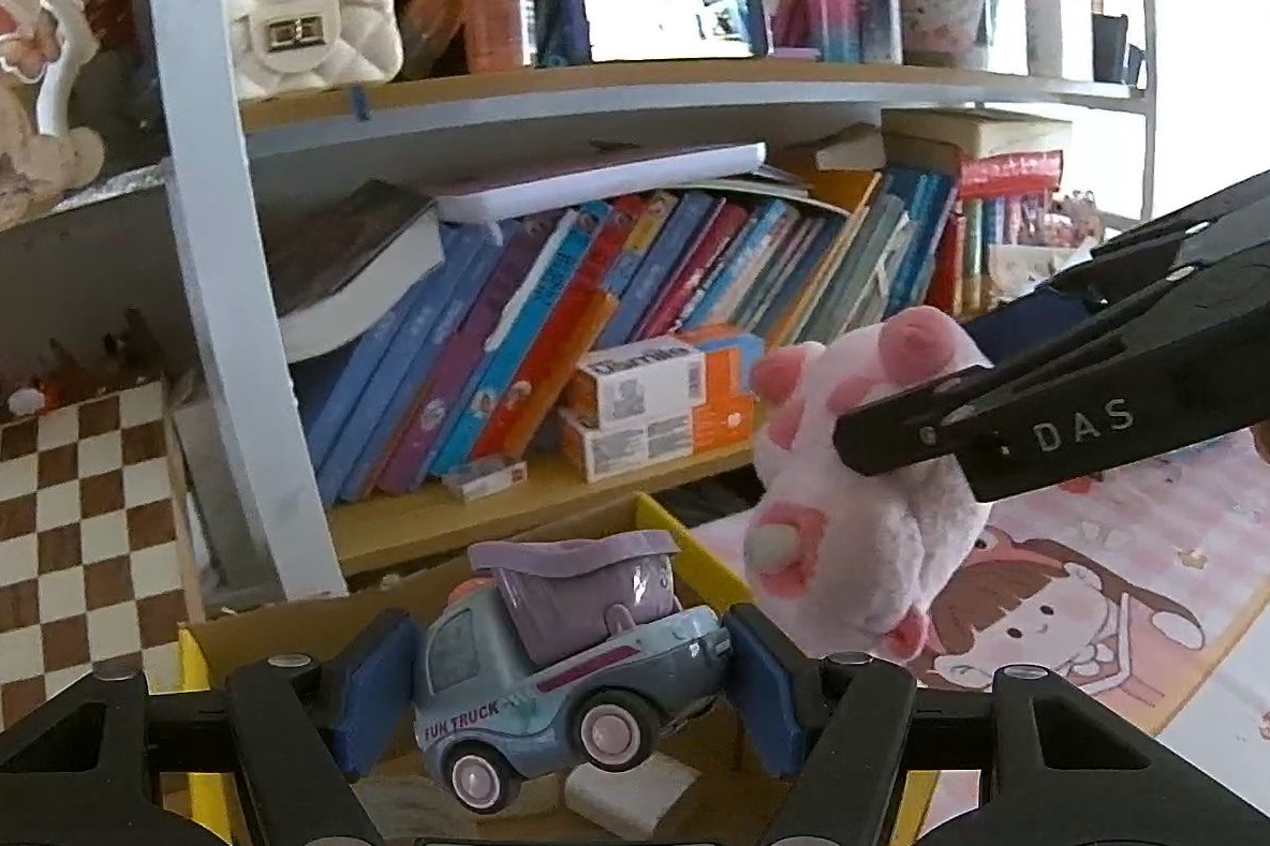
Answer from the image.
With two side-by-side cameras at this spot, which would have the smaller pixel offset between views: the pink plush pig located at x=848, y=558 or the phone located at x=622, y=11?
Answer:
the phone
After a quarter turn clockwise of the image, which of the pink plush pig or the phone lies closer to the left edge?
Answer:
the pink plush pig
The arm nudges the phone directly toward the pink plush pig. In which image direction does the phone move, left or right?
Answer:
right
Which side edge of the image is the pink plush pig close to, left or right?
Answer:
right
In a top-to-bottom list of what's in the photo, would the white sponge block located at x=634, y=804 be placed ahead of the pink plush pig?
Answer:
no
